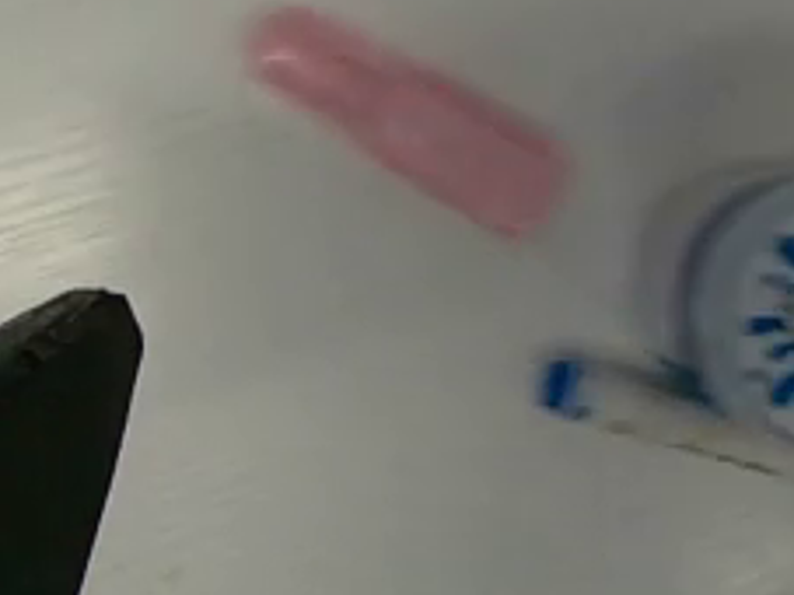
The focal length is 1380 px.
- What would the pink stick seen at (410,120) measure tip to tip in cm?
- 9.0 cm
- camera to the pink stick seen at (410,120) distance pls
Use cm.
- 34.6 cm
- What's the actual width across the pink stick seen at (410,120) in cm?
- 2.8 cm
